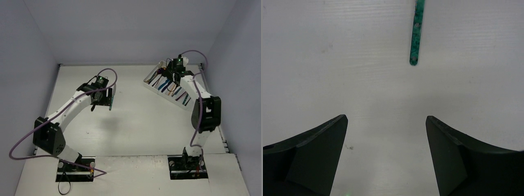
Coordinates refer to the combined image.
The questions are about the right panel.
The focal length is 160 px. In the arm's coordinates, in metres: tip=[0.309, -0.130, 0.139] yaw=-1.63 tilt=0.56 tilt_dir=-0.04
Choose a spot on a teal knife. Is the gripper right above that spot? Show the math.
Teal knife: pixel (417, 33)
Spot straight below the gripper: (389, 87)
Offset right in the picture: about 0.039 m
Offset up in the picture: about 0.082 m
Picture right, in the arm's axes = (cos(yaw), sin(yaw)) = (cos(-1.63), sin(-1.63)) = (-0.059, -0.998)
Picture up, in the arm's axes = (-sin(yaw), cos(yaw)) = (0.998, -0.059)
Move = offset right * picture right + offset up * picture up = 0.039 * (-0.059, -0.998) + 0.082 * (0.998, -0.059) = (0.080, -0.044) m
New position = tip + move = (0.309, -0.130) + (0.080, -0.044) = (0.389, -0.174) m
Distance to move = sqrt(0.080^2 + (-0.044)^2) = 0.091 m
Lined up (within 0.02 m)? 0.091 >= 0.02, so no
